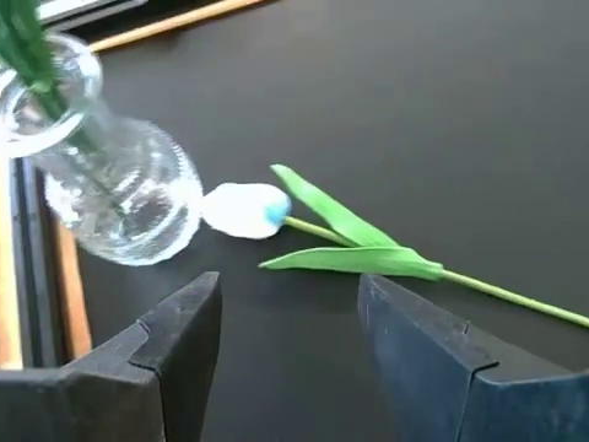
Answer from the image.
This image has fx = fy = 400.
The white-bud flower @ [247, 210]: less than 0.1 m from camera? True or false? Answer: False
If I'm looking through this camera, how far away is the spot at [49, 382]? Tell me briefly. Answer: The depth of the spot at [49, 382] is 0.033 m.
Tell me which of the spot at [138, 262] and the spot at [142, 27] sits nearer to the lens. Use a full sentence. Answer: Between the spot at [138, 262] and the spot at [142, 27], the one more in the foreground is the spot at [138, 262].
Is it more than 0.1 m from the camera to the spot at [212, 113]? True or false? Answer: True
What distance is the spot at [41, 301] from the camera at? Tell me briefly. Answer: The scene depth at the spot at [41, 301] is 0.223 m.
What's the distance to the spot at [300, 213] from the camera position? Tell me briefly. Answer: The spot at [300, 213] sits 0.251 m from the camera.
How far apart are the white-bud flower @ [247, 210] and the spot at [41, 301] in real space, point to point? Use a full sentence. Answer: Between the white-bud flower @ [247, 210] and the spot at [41, 301], the distance is 0.135 m.
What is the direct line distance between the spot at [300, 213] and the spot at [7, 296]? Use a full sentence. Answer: Measured in 3D, the distance from the spot at [300, 213] to the spot at [7, 296] is 0.189 m.
